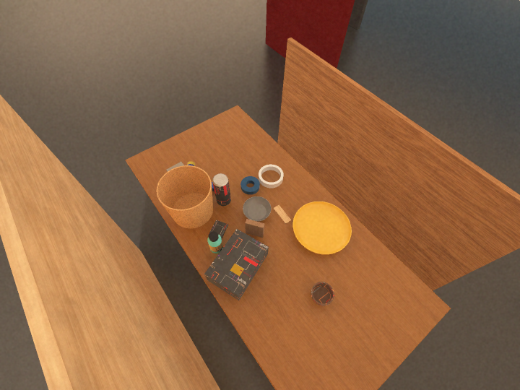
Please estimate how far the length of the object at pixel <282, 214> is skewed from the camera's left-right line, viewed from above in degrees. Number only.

56

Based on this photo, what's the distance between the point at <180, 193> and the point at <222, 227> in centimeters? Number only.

20.2

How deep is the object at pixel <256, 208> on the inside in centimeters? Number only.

2.3

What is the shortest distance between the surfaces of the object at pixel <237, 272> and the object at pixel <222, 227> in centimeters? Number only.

4.1

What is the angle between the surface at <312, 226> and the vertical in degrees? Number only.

90

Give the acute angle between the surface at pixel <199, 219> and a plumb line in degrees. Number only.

5

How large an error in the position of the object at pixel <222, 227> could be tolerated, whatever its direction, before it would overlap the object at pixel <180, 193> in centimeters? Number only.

2.4

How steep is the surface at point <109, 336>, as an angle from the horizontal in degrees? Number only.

90

